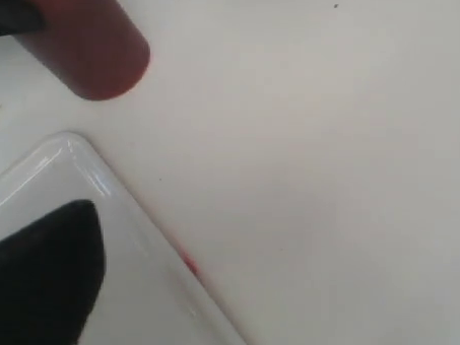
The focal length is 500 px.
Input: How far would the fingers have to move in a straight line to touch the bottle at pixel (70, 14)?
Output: Around 10 inches to the bottle at pixel (70, 14).
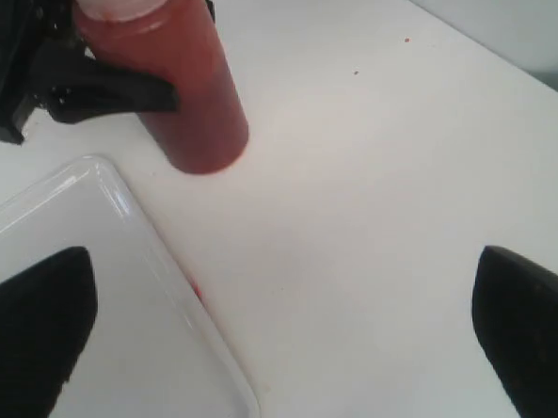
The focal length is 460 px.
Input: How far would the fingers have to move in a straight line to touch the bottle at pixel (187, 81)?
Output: Around 7 inches to the bottle at pixel (187, 81).
